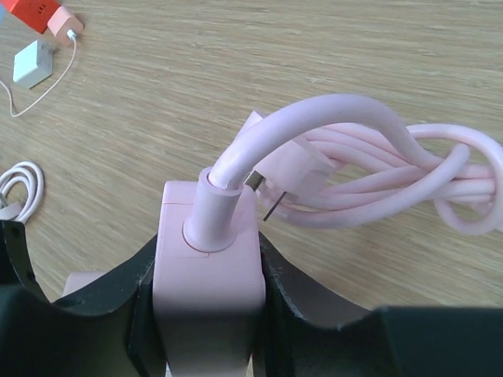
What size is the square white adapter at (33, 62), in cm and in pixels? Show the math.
Physical size ≈ 6.4 cm
Endpoints: (33, 42), (33, 86)
Apparent size = 86 - 42 = 44 px
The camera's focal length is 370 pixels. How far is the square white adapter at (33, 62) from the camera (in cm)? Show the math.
Distance from the camera = focal length × physical size / apparent size = 370 × 6.4 / 44 = 53.8 cm
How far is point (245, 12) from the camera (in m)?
0.40
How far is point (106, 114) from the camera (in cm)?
46.9
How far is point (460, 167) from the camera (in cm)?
15.4
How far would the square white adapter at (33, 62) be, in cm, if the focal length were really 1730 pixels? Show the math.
Distance from the camera = focal length × physical size / apparent size = 1730 × 6.4 / 44 = 251.6 cm
